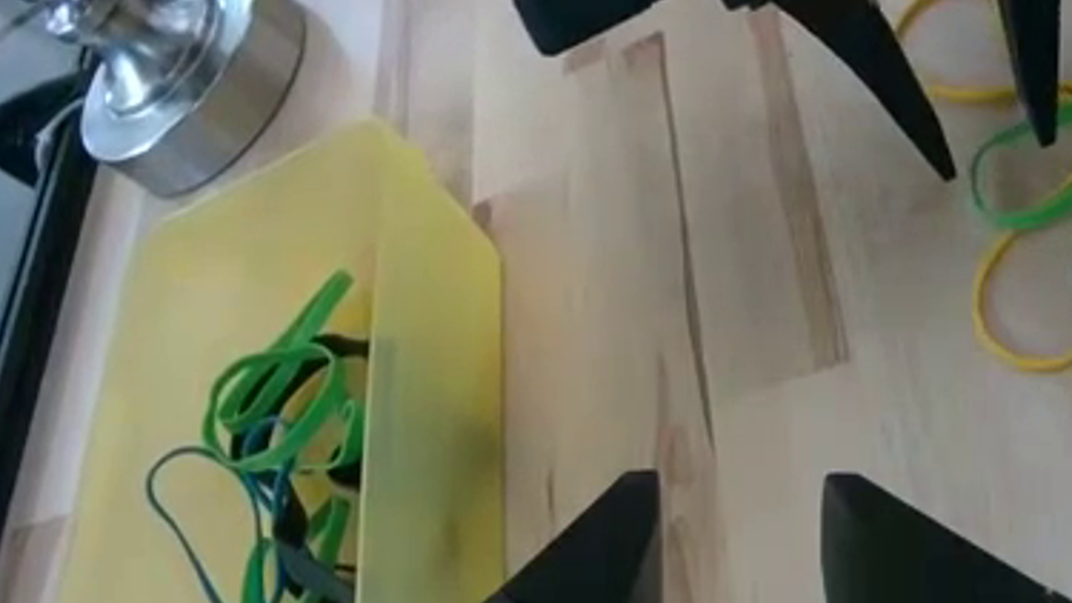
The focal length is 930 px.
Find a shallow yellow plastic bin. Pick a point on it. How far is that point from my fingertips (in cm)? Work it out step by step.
Where the fingertips would meet: at (745, 513), depth ~ 11.0 cm
Shallow yellow plastic bin: at (350, 210), depth ~ 33.6 cm
Ahead = object depth - fingertip depth = 33.6 - 11.0 = 22.6 cm
Right of the fingertips ~ -12.3 cm
Down from the fingertips ~ -7.1 cm
Total distance = sqrt(ahead**2 + right**2 + down**2) = sqrt(22.6**2 + (-12.3)**2 + (-7.1)**2) = 26.7 cm
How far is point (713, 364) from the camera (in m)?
0.28
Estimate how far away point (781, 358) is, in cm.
26.5
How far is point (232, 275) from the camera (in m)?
0.36
